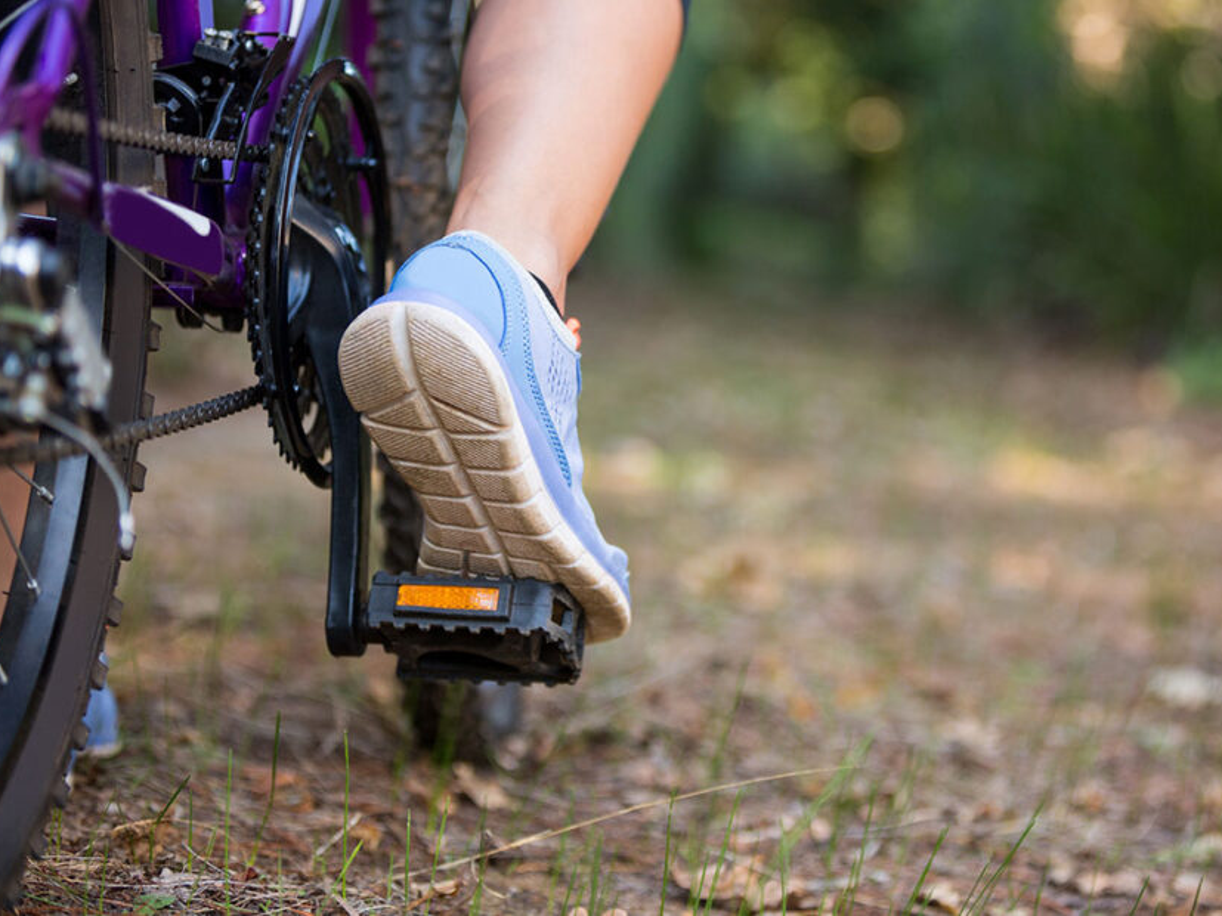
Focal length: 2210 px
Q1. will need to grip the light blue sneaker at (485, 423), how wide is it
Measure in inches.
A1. Roughly 3.5in.

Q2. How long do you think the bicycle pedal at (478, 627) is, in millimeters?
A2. About 99mm.

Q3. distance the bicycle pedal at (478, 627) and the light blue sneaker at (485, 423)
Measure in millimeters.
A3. Best guess: 101mm.

